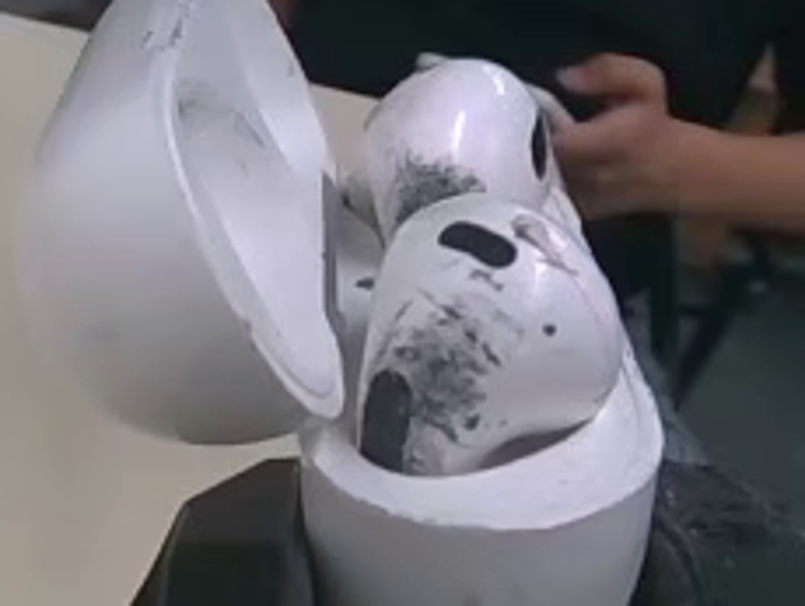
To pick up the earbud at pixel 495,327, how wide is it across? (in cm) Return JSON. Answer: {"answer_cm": 1.3}
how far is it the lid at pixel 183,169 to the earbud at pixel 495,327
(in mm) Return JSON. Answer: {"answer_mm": 18}
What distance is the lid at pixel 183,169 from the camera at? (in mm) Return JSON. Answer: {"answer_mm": 67}
